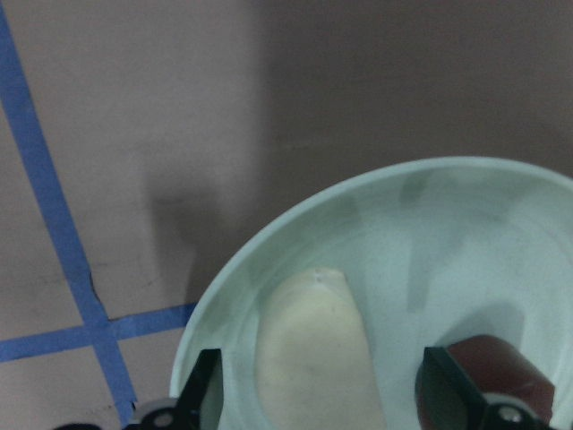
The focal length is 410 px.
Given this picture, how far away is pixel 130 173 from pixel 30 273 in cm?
5.7

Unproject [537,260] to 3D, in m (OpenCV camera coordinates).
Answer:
(0.103, 0.019, 0.172)

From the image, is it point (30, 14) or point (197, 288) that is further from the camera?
point (197, 288)

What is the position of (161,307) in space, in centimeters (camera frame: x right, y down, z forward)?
(-5.2, 3.8, 16.8)

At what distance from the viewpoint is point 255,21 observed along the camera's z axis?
13.8cm

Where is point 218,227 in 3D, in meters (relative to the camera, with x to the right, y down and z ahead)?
(-0.028, 0.005, 0.159)

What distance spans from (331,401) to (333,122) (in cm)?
9.9

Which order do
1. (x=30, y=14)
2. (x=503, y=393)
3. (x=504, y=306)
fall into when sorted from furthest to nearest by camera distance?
(x=504, y=306)
(x=503, y=393)
(x=30, y=14)

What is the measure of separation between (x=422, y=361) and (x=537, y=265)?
64mm

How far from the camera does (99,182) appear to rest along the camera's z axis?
0.493 feet

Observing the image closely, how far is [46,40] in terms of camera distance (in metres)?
0.13

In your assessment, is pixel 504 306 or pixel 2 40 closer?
pixel 2 40

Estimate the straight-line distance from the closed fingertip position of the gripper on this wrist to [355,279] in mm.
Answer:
36

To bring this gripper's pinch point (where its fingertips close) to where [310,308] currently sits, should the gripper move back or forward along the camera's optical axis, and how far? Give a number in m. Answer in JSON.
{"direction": "back", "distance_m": 0.023}

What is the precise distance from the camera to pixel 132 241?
15.8 centimetres

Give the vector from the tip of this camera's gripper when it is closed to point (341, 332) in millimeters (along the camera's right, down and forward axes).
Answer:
(5, -19, -22)

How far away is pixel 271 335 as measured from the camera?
0.14m

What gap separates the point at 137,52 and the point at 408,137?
3.93 inches

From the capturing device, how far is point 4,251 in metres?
0.15

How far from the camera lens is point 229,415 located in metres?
0.18

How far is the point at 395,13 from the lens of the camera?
0.14 metres

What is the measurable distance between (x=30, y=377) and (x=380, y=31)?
0.642 feet

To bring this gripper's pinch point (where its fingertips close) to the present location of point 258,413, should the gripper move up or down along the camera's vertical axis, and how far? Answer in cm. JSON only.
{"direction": "down", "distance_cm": 3.0}

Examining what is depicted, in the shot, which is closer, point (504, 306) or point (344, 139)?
point (344, 139)

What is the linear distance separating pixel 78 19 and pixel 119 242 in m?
0.08

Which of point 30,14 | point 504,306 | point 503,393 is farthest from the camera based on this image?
point 504,306

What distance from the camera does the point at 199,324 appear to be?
0.14 meters
